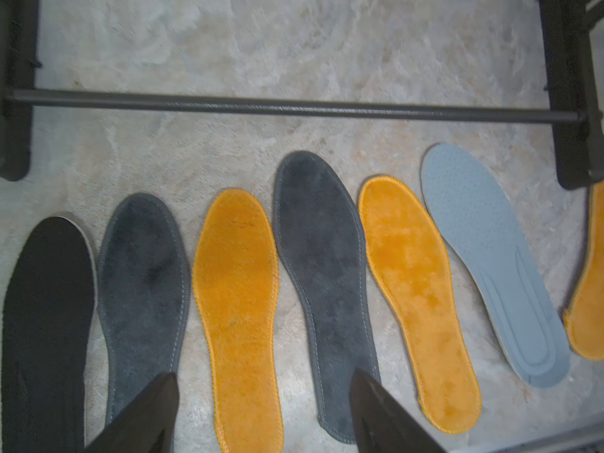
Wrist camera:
Tool tip moves 6 cm along its heading. Still short of the orange-yellow fuzzy insole located at (x=404, y=244) afterwards?
=> yes
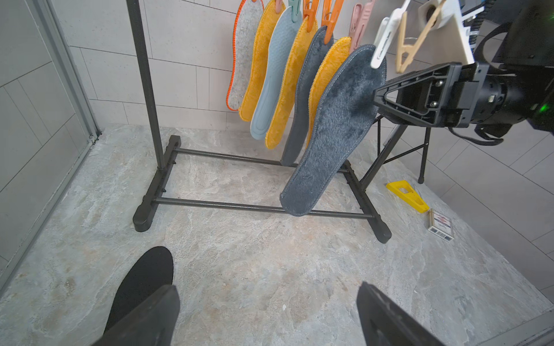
Tool tip moves 40 cm along its heading. Still short of the pink clip located at (x=364, y=19) afterwards?
=> no
